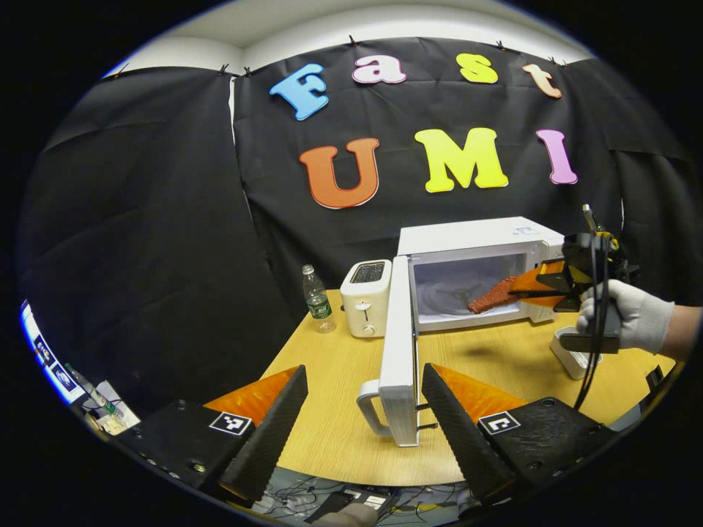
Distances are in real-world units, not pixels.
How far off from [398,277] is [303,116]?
849 millimetres

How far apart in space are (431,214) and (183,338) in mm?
1051

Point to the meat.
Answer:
(493, 300)

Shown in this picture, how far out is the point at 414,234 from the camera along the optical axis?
608 millimetres

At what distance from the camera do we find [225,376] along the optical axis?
734 mm

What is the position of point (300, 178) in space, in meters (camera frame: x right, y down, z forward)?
(-0.203, -0.376, 0.845)

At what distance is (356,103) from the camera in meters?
0.73

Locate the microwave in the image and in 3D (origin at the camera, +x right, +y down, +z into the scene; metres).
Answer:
(482, 274), at (0.400, 0.036, 0.634)

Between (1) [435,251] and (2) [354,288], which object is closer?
(1) [435,251]

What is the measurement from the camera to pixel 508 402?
0.237ft

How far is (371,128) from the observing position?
76.1 cm

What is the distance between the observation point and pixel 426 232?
60.7 cm

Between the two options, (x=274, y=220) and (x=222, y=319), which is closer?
(x=222, y=319)

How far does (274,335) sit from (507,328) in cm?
89.0

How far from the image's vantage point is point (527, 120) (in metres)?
0.58

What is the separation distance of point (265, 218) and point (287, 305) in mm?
439

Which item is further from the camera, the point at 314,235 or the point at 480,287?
the point at 314,235

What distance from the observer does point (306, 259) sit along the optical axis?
957 mm

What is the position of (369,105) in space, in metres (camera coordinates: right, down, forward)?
(0.053, -0.704, 0.722)

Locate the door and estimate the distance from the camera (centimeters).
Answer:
(401, 352), 20.1 centimeters
